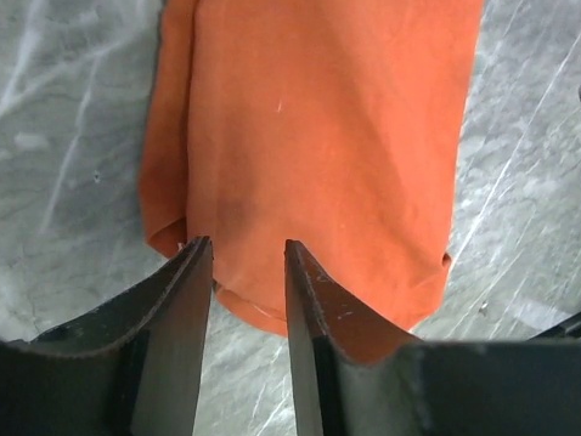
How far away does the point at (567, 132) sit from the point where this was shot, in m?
0.35m.
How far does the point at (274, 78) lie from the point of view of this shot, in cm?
17cm.
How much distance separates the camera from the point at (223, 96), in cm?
16cm.
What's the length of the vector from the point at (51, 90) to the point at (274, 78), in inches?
3in.
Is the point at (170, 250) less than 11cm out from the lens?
No.
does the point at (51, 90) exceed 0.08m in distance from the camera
Yes.
